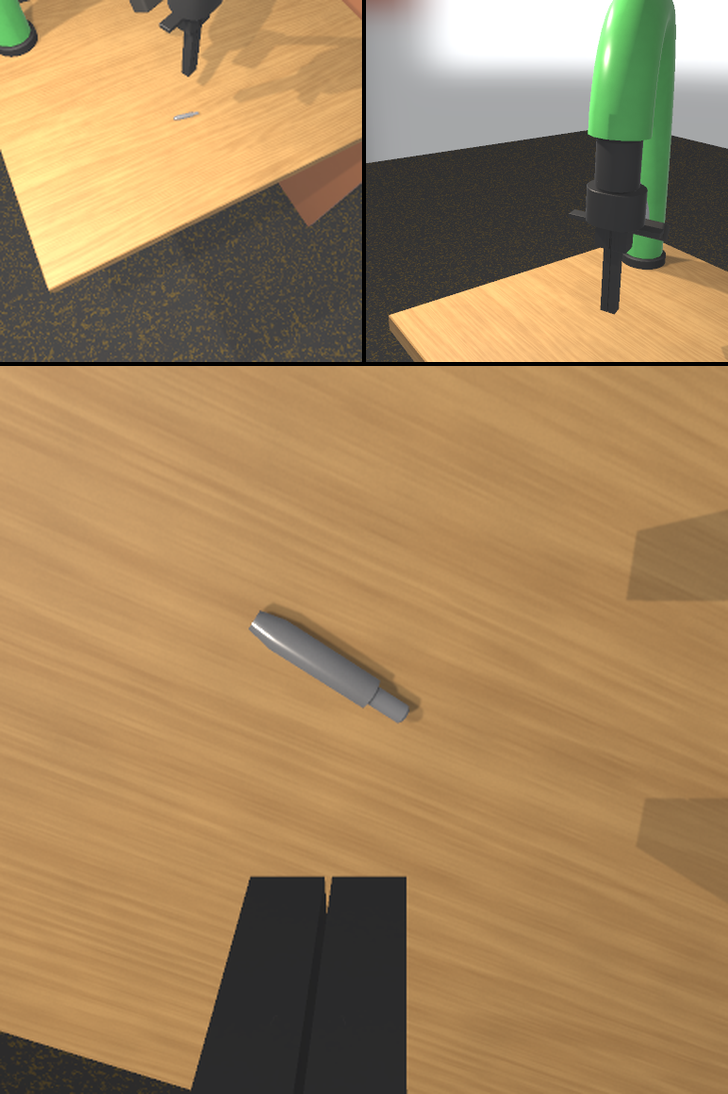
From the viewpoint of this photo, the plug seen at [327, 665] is 19.4 centimetres away.
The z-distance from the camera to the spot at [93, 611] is 20.1 centimetres.
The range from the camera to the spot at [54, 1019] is 27.0 centimetres.
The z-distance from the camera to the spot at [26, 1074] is 164.4 centimetres.
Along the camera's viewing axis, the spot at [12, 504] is 19.0 centimetres out.
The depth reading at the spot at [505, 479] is 17.9 centimetres.
